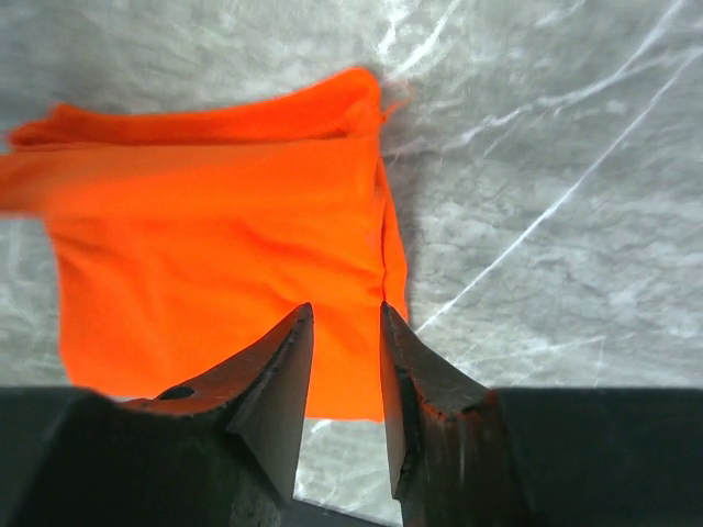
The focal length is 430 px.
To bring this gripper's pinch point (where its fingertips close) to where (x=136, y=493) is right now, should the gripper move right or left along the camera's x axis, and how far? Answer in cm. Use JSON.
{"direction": "left", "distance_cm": 1.6}

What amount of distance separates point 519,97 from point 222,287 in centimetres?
18.0

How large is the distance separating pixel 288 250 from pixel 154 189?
0.072 meters

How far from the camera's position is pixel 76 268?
0.810 ft

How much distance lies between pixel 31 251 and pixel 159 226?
137 mm

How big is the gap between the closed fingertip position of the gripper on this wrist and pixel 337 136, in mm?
99

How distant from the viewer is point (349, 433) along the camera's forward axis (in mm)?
340

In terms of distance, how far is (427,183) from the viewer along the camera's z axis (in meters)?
0.225

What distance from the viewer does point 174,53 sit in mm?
211

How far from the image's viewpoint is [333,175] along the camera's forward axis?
19.9 centimetres

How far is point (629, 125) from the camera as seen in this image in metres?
0.194

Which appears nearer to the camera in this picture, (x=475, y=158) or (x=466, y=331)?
(x=475, y=158)

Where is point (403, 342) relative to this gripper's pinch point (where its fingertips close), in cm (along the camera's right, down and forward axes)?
(1.6, 0.1, -4.3)

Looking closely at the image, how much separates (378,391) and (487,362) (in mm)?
76

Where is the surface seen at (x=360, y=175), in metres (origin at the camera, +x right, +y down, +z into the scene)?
(0.000, -0.039, 0.195)

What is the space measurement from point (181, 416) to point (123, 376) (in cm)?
25.7

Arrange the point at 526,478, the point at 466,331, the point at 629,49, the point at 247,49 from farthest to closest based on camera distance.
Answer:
the point at 466,331, the point at 247,49, the point at 629,49, the point at 526,478

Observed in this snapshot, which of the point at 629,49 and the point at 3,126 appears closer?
the point at 629,49

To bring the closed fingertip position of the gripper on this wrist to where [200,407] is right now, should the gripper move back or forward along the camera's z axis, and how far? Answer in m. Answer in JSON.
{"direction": "back", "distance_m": 0.089}

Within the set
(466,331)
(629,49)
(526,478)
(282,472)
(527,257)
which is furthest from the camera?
(466,331)

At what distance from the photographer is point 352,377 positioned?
0.832 feet

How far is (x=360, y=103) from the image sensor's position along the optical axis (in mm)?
200

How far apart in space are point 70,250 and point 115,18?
0.417ft

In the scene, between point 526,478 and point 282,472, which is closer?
point 526,478

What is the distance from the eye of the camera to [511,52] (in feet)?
0.615

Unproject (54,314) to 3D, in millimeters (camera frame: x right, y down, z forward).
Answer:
(-234, 41, 327)

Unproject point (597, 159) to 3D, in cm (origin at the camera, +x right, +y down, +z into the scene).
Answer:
(11.3, -4.9, 20.4)
